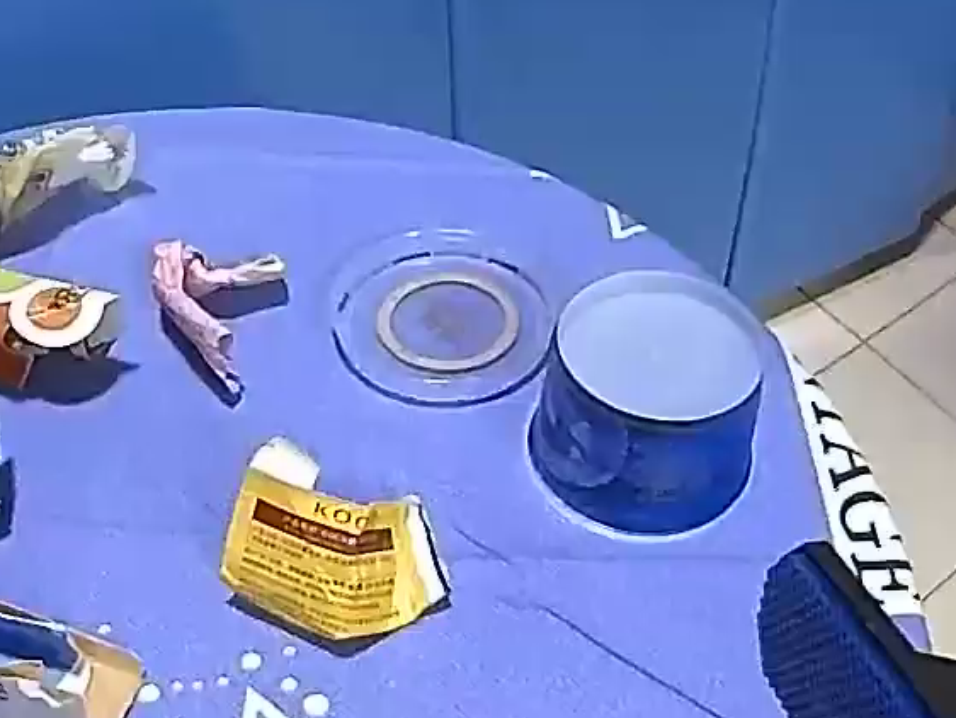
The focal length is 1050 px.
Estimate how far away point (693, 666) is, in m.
0.287
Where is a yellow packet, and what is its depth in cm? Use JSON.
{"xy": [346, 570], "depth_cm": 29.5}
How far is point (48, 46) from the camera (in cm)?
59.3
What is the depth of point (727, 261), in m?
1.094
